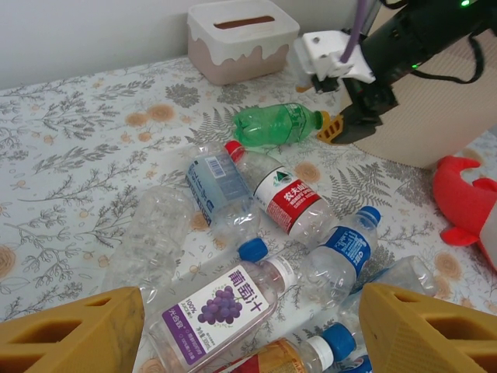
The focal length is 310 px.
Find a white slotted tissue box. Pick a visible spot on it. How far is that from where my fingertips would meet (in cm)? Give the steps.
Where the fingertips would meet: at (251, 300), depth ≈ 9.3 cm
White slotted tissue box: at (241, 39), depth ≈ 50.3 cm
Forward = object depth − fingertip depth = 50.3 − 9.3 = 41.0 cm
Right of the fingertips ≈ -0.8 cm
Down from the fingertips ≈ -27.9 cm
Total distance = √(forward² + right² + down²) = √(41.0² + (-0.8)² + (-27.9)²) = 49.6 cm
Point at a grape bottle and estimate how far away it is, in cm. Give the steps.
Position in the image: (196, 329)
Edges: (158, 353), (292, 271)
Span in the image = √((292 − 158)² + (353 − 271)²) = 157 px
Real span ≈ 15.4 cm
Depth = focal length × real span / span in the image = 310 × 15.4 / 157 = 30.4 cm
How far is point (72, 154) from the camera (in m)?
0.41
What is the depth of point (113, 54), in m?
0.56
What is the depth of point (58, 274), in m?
0.32
